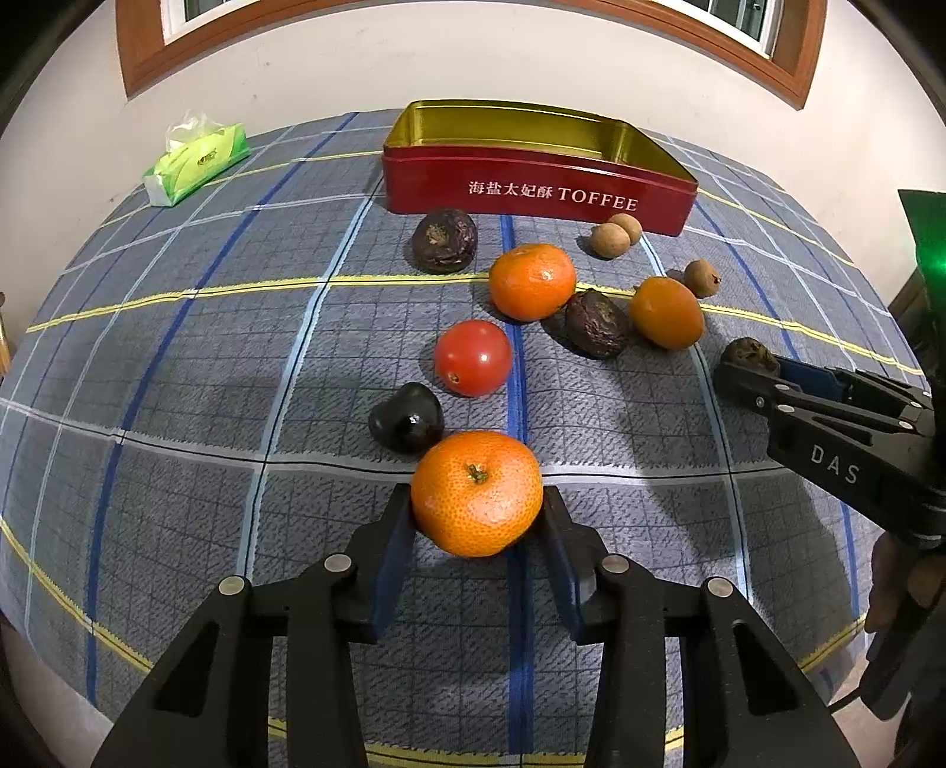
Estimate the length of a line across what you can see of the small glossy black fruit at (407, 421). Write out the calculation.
Actual size ≈ 2.6 cm
Opposite edges: (379, 442), (438, 401)
Size in the image = √((438 - 379)² + (442 - 401)²) = 72 px
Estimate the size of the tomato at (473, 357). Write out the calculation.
Actual size ≈ 3.0 cm
Opposite edges: (473, 319), (473, 396)
Size in the image = 396 - 319 = 77 px
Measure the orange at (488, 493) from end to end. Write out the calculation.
Actual size ≈ 3.9 cm
Opposite edges: (411, 493), (542, 493)
Size in the image = 542 - 411 = 131 px
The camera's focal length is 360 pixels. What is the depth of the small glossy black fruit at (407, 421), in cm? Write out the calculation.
Depth = focal length × actual size / size in the image = 360 × 2.6 / 72 = 13.0 cm
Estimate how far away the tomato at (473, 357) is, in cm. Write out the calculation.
Depth = focal length × actual size / size in the image = 360 × 3.0 / 77 = 14.0 cm
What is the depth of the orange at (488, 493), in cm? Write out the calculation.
Depth = focal length × actual size / size in the image = 360 × 3.9 / 131 = 10.7 cm
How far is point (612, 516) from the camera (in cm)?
12.8
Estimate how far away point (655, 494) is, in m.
0.133
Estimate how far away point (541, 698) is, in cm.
9.2
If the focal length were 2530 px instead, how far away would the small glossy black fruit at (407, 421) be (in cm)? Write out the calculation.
Depth = focal length × actual size / size in the image = 2530 × 2.6 / 72 = 91.4 cm
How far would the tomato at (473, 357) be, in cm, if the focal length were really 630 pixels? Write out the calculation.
Depth = focal length × actual size / size in the image = 630 × 3.0 / 77 = 24.5 cm
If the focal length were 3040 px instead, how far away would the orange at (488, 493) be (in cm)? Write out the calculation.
Depth = focal length × actual size / size in the image = 3040 × 3.9 / 131 = 90.5 cm
